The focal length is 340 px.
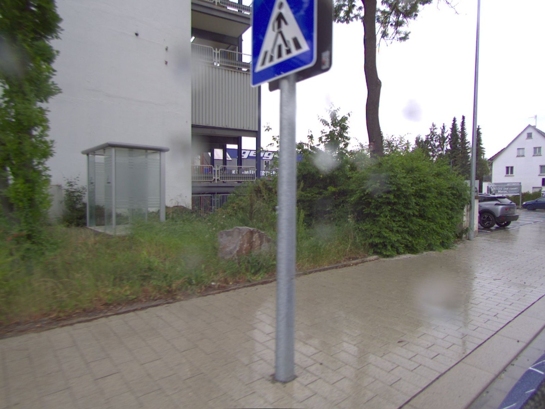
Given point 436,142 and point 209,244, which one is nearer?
point 209,244

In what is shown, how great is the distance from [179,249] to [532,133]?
6572 centimetres

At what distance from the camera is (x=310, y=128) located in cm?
1042

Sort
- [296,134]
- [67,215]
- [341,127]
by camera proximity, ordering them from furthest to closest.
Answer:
[67,215], [341,127], [296,134]

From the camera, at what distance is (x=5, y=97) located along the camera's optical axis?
5.17 metres

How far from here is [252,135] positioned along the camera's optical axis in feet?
62.3

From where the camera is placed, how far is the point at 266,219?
9117mm

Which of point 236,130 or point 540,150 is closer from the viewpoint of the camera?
point 236,130

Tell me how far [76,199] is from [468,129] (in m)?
65.5

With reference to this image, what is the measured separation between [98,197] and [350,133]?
27.8 feet

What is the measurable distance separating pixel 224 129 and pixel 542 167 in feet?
177

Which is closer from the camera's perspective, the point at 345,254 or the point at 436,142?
the point at 345,254

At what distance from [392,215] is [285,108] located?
6411mm

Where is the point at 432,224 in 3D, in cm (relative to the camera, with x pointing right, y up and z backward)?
(417, -51, -886)

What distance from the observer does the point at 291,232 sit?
7126mm

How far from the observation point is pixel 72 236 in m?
7.00

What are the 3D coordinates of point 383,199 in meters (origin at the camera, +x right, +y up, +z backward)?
(2.62, 0.12, -8.02)

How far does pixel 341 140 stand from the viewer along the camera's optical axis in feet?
32.1

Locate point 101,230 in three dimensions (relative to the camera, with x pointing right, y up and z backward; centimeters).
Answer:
(-469, -68, -922)

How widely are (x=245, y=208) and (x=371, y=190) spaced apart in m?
3.44

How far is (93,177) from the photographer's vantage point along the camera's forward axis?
10495 mm

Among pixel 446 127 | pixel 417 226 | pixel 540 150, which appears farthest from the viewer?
pixel 446 127

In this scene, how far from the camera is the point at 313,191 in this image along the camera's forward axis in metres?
9.89
